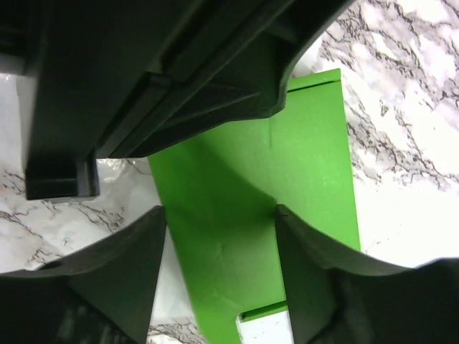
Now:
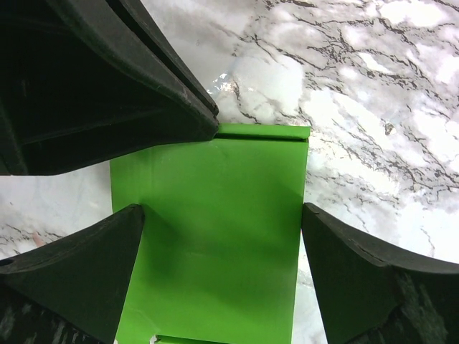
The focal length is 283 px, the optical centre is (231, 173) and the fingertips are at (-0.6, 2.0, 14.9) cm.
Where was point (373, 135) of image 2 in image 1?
[370, 114]
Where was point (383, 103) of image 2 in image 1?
[384, 85]
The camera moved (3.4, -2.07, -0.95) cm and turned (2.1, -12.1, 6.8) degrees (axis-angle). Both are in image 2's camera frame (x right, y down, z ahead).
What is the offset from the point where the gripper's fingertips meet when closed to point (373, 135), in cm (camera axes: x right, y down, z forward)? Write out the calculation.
Same point in image 1: (370, 114)
Lens distortion: small
Without the rotation = (370, 114) rotated by (-2.1, 12.1, -6.8) degrees = (443, 95)
Parallax in x = 443 − 373 = 70 px
Pixels from centre = 443 − 231 = 212 px
Depth = (focal length × move right − pixels from centre × move ahead) / parallax = (283 × 3.4 − 212 × (-0.95)) / 70 = (962.2 − (-201.4)) / 70 = 1163.6 / 70 = 16.6 cm
Right of the camera = (x − centre x) × depth / focal length = (373 − 231) × 16.6 / 283 = 8.3 cm
Down from the camera = (y − centre y) × depth / focal length = (135 − 173) × 16.6 / 283 = -2.2 cm
From the fingertips = (right, down, depth) − fingertips = (8.3, -2.2, 16.6) − (-0.6, 2.0, 14.9) = (8.9, -4.2, 1.7) cm
Is that point where the fingertips would close? no
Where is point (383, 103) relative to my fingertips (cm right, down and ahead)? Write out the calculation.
Same point in image 1: (384, 85)
Lens distortion: small
Without the rotation = (384, 85) rotated by (-2.1, 12.1, -6.8) degrees = (456, 60)
Parallax in x = 456 − 383 = 73 px
Pixels from centre = 456 − 231 = 225 px
Depth = (focal length × move right − pixels from centre × move ahead) / parallax = (283 × 3.4 − 225 × (-0.95)) / 73 = (962.2 − (-213.75)) / 73 = 1175.95 / 73 = 16.1 cm
Right of the camera = (x − centre x) × depth / focal length = (383 − 231) × 16.1 / 283 = 8.6 cm
Down from the camera = (y − centre y) × depth / focal length = (103 − 173) × 16.1 / 283 = -4.0 cm
From the fingertips = (right, down, depth) − fingertips = (8.6, -4.0, 16.1) − (-0.6, 2.0, 14.9) = (9.2, -6.0, 1.2) cm
Is that point where the fingertips would close? no
